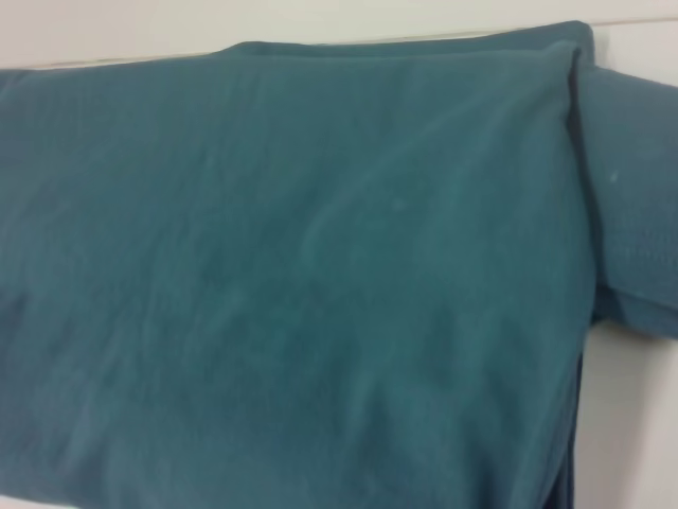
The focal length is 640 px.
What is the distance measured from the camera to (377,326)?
233 millimetres

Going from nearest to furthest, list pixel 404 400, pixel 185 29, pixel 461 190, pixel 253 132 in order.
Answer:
1. pixel 404 400
2. pixel 461 190
3. pixel 253 132
4. pixel 185 29

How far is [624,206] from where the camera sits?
0.226 metres

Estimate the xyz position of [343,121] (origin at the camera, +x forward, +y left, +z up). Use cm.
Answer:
(29.3, 0.1, 6.2)

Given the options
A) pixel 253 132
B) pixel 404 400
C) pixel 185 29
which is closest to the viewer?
pixel 404 400

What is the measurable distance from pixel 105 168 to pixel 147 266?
0.226 ft

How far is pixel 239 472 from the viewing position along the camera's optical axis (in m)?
0.221

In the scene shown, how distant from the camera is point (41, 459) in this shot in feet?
0.813

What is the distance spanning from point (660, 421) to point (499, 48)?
6.70 inches

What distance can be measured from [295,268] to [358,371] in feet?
0.178

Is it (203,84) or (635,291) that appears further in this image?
(203,84)

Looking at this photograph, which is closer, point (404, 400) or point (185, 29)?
point (404, 400)

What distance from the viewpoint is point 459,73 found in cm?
28.8

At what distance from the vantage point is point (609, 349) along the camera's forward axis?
0.217m

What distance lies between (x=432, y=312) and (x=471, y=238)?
0.034 m

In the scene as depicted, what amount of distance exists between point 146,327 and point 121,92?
0.476 feet

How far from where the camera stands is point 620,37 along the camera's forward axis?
279 mm

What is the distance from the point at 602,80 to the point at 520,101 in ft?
0.104

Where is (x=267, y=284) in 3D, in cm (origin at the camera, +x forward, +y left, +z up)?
(25.9, 3.1, -1.1)

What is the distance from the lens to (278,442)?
22.3 cm

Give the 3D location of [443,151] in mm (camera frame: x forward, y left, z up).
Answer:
(268, -41, 44)

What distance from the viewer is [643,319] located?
0.216 meters

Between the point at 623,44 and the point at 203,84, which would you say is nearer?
the point at 623,44
